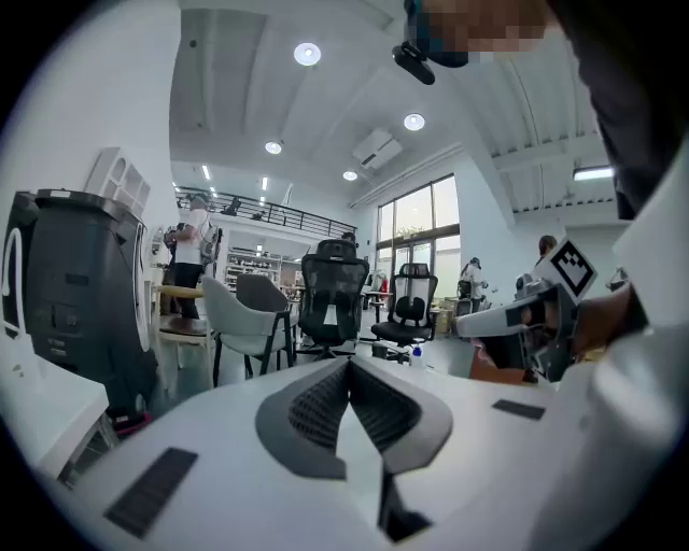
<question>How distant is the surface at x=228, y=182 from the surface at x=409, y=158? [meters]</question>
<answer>About 6.63 metres.</answer>
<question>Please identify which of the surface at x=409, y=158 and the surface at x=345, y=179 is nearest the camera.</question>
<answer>The surface at x=409, y=158.</answer>
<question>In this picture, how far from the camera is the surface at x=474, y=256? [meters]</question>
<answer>About 3.11 metres.</answer>
